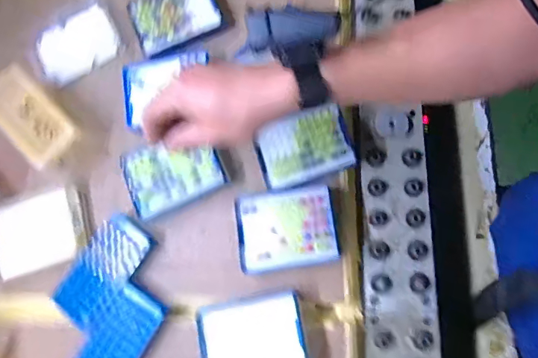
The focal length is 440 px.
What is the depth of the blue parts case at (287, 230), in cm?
48.2
